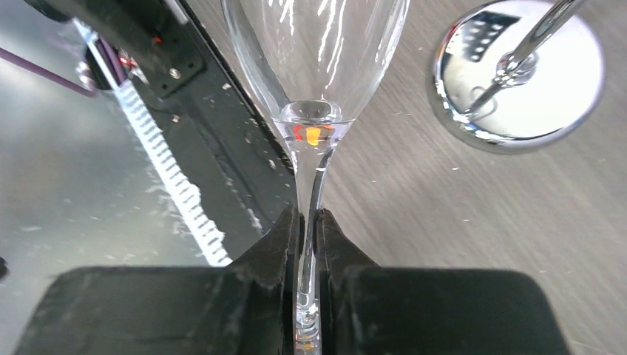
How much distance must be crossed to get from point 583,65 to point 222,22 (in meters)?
0.367

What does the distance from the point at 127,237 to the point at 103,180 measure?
78 millimetres

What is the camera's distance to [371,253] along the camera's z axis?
313mm

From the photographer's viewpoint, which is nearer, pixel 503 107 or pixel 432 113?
pixel 503 107

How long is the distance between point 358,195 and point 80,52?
0.405 metres

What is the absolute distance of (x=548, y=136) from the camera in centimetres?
27.5

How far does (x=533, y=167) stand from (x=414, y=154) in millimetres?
107

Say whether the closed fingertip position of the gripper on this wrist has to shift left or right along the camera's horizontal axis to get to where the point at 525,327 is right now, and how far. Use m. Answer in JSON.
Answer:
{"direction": "right", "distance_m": 0.023}

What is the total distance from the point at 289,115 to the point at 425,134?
242 millimetres

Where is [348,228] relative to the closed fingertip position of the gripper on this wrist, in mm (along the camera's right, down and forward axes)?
(36, 33, 171)

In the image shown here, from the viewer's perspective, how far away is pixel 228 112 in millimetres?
360

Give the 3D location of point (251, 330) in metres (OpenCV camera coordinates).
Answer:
(-0.008, 0.019, 0.039)

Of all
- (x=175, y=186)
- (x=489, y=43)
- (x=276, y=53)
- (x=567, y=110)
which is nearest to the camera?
(x=276, y=53)

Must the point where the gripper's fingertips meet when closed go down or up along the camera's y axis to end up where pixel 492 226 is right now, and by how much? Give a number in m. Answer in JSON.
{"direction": "down", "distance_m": 0.028}

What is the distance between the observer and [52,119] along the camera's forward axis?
1.340 feet

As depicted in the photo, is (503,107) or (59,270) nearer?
(503,107)

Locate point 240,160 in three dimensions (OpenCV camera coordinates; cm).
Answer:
(-8.2, -2.0, 35.0)

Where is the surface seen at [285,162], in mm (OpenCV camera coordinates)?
(-32, -17, 342)

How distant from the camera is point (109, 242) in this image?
0.370m

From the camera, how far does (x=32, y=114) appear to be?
0.416m

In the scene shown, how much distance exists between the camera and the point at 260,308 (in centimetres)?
4.5

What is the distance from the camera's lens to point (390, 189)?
316 millimetres

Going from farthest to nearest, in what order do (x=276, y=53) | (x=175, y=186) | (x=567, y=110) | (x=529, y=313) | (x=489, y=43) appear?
1. (x=175, y=186)
2. (x=489, y=43)
3. (x=567, y=110)
4. (x=276, y=53)
5. (x=529, y=313)

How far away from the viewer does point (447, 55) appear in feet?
0.999

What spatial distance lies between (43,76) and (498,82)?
0.547 meters

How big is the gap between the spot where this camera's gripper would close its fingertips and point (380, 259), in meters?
0.185
